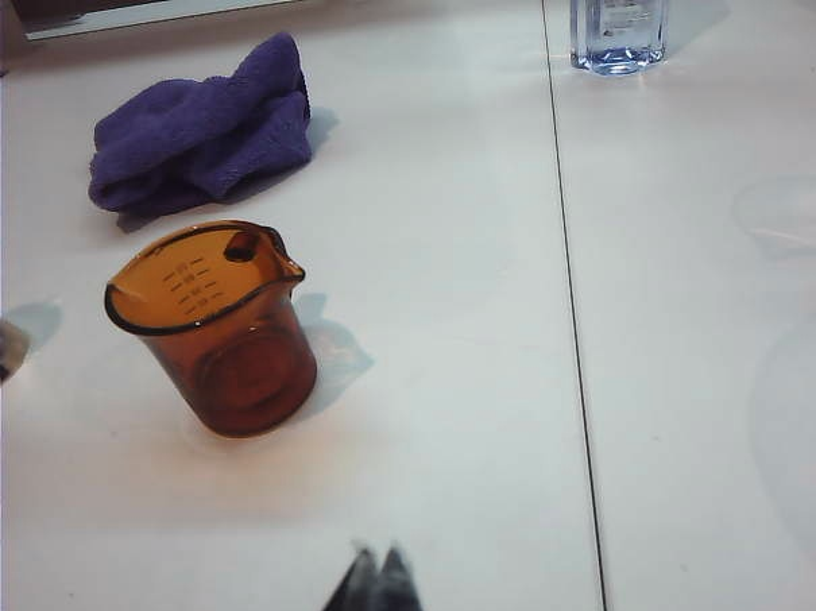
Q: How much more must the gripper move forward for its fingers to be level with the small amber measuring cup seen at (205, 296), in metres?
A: About 0.143 m, forward only.
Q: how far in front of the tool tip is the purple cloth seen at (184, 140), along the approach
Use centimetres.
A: 27.7 cm more.
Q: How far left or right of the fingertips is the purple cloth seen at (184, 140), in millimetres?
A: My estimate is 137 mm to the left.
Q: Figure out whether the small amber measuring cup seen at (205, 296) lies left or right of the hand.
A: I'm going with left.
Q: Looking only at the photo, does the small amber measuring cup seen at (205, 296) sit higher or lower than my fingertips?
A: In the photo, the small amber measuring cup seen at (205, 296) appears higher than the fingertips.
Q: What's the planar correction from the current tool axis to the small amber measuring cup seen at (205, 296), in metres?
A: Move the gripper 0.084 m to the left and 0.033 m down.
